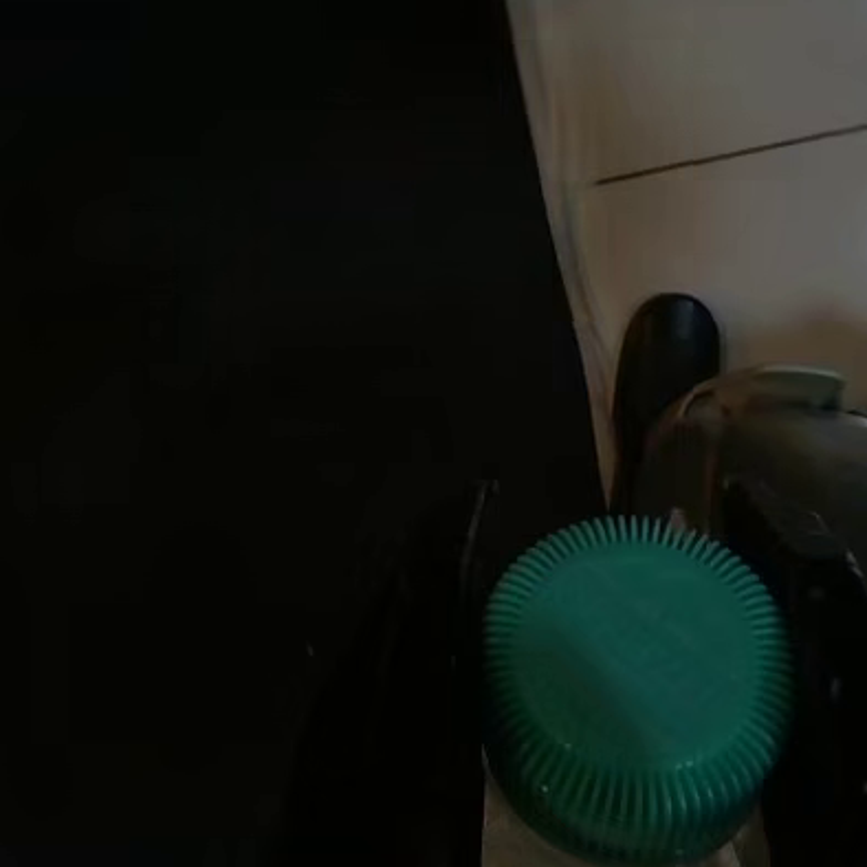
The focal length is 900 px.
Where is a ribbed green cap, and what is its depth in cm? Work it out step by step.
Pixel: (637, 698)
Opposite edges: (485, 693), (791, 693)
Span in pixels = 791 - 485 = 306 px
Physical span ≈ 2.7 cm
Depth = focal length * physical span / span in pixels = 900 * 2.7 / 306 = 7.9 cm
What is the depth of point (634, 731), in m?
0.075
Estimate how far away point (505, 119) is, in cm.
54.4
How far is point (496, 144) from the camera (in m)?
0.545
